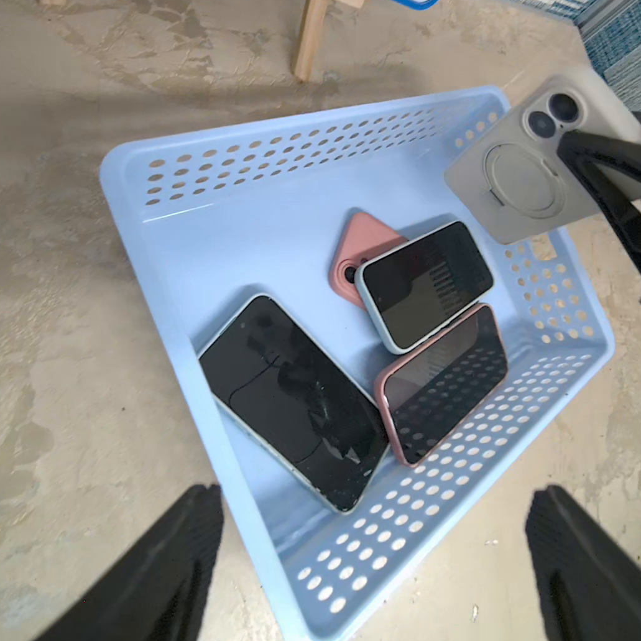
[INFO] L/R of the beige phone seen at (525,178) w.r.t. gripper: right
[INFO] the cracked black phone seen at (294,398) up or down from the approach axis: down
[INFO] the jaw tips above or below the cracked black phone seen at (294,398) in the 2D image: below
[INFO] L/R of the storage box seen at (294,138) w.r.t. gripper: left
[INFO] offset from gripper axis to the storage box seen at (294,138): left: 2.3 inches; up: 1.4 inches
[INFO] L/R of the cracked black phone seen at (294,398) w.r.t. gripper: left
